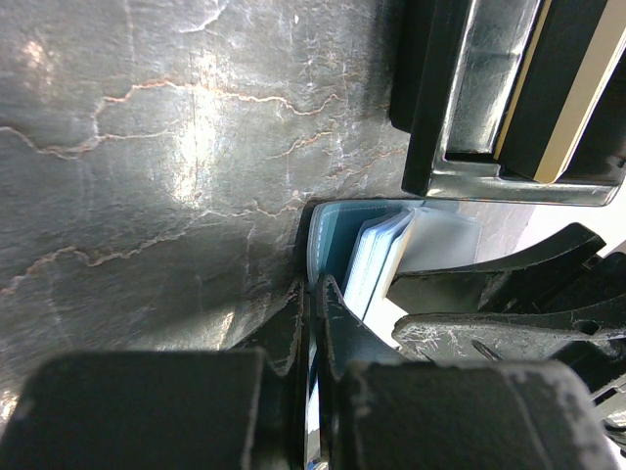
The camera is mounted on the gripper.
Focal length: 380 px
> I'm wondering how far the point at (173, 243) is from the point at (5, 159). Answer in inches.
1.6 in
> From where this photo was taken, how far away is the point at (295, 62) in inches?
4.0 in
> 3 in: is the point at (173, 243) farther than that from the camera? (Y/N)
Y
> From where this photo was taken, how far away is the point at (238, 34) in inches?
3.3 in
